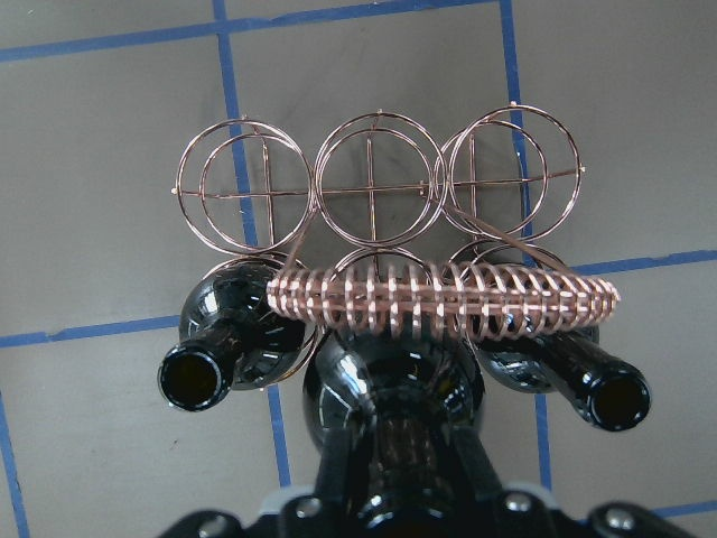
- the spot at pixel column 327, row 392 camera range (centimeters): 19.0
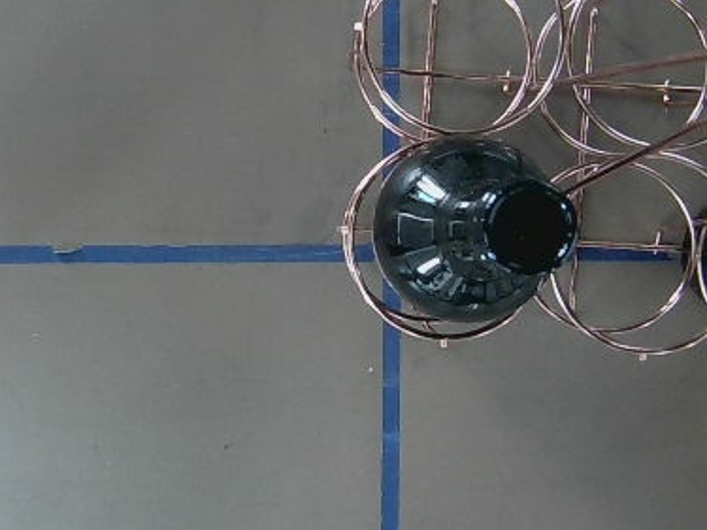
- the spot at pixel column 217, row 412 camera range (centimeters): 49.0
